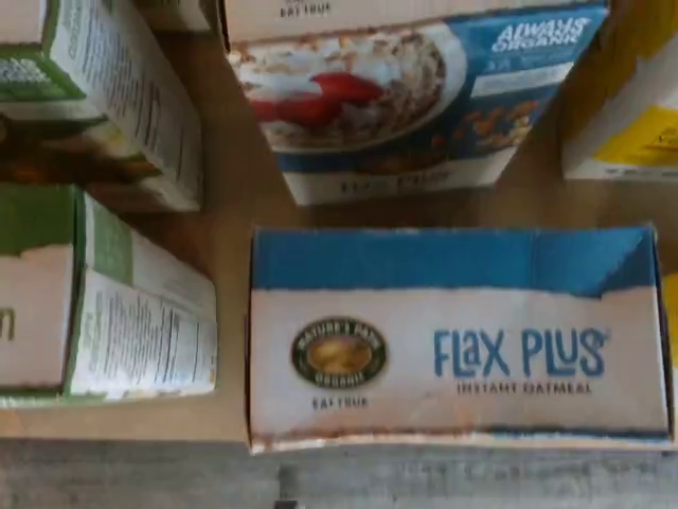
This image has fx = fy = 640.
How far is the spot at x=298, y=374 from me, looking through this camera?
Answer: ~193 mm
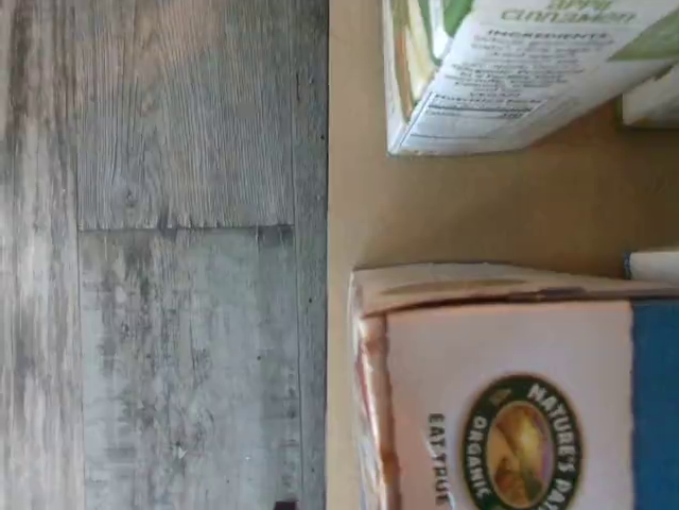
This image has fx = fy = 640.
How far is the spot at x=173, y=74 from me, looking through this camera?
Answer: ~395 mm
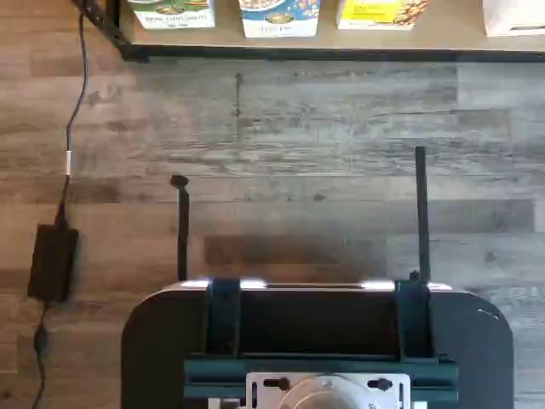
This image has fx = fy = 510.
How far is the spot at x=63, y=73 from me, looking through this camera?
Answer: ~1014 mm
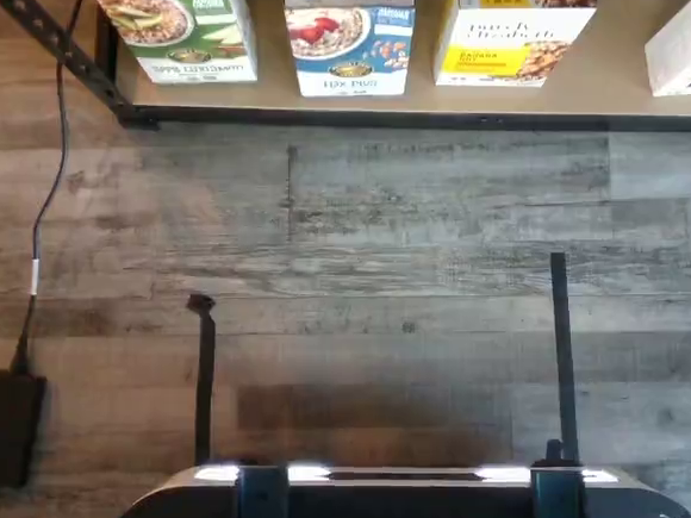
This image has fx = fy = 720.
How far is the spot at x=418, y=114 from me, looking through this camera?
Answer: ~904 mm
